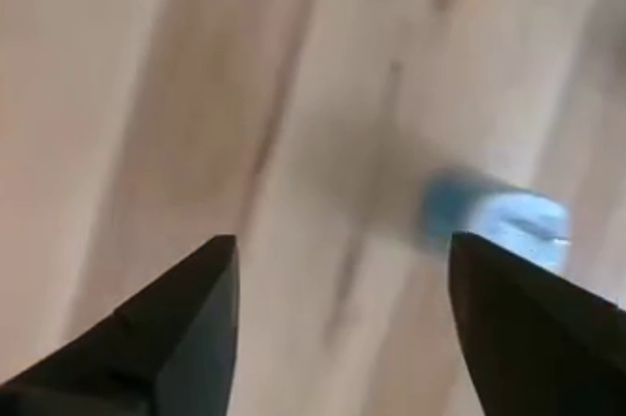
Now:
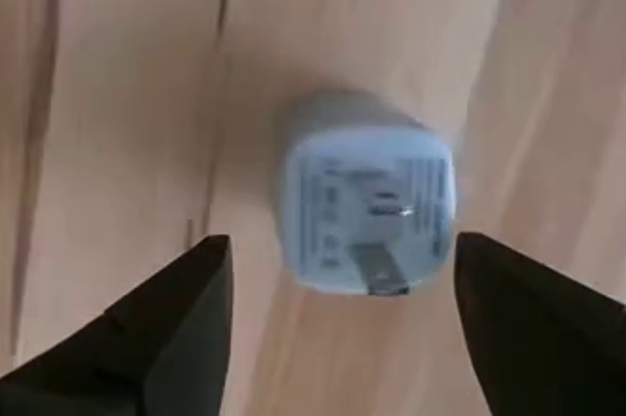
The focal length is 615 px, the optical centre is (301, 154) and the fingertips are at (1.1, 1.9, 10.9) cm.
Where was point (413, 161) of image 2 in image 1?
[548, 217]
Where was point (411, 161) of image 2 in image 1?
[547, 217]
